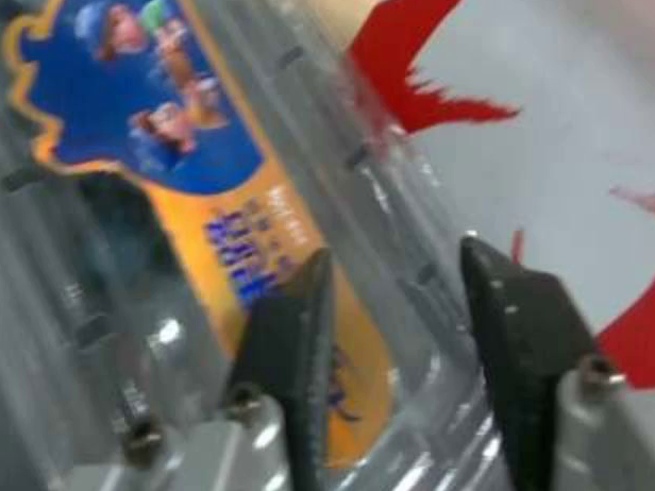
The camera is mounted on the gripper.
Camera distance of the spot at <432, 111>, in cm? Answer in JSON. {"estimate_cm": 31.5}
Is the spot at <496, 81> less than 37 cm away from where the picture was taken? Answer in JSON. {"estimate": true}
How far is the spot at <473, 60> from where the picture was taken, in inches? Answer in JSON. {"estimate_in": 11.5}
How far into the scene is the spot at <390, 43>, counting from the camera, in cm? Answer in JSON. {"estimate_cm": 34.3}
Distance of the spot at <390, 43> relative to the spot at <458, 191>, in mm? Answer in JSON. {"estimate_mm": 96}
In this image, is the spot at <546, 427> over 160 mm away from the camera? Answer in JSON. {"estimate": false}
